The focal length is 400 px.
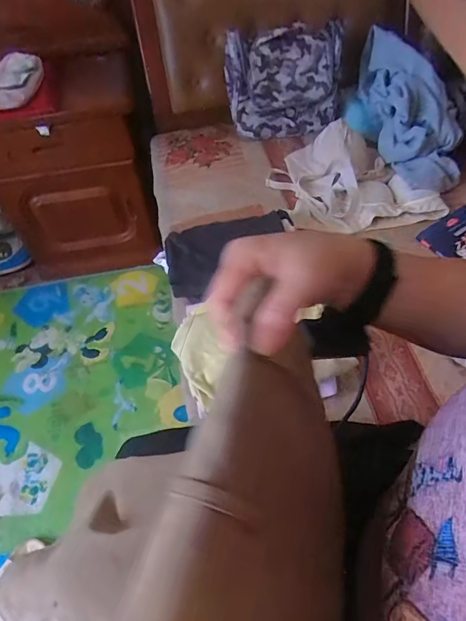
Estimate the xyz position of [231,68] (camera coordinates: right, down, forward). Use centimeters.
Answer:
(-0.4, -52.2, 87.1)

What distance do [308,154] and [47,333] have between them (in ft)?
2.999

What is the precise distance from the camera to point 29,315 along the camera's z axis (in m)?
1.292

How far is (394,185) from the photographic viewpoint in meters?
0.827

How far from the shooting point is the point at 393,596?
239 mm

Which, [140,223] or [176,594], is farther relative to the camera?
[140,223]

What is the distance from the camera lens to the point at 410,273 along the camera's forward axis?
32.5cm

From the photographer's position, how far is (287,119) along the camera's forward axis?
948mm

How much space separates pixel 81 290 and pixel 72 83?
60.2 cm

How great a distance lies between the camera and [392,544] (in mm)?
259

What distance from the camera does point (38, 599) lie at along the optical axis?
1.378ft

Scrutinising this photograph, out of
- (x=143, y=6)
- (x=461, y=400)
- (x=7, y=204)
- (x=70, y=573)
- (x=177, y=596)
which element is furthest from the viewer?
(x=7, y=204)

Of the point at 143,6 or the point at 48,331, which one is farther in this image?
the point at 48,331

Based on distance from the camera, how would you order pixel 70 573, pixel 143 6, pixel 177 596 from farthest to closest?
pixel 143 6, pixel 70 573, pixel 177 596

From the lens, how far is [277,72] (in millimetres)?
882

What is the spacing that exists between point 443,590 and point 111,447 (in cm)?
92.8

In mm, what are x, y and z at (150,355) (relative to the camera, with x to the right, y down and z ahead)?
(-238, 130, 1166)

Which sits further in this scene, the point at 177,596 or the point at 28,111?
the point at 28,111

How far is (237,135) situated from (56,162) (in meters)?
0.468

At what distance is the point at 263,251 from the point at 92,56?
1085 millimetres

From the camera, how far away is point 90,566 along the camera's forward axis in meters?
0.416

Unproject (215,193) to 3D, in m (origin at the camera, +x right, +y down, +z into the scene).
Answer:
(-0.039, -0.260, 0.899)

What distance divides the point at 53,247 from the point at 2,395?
462 millimetres
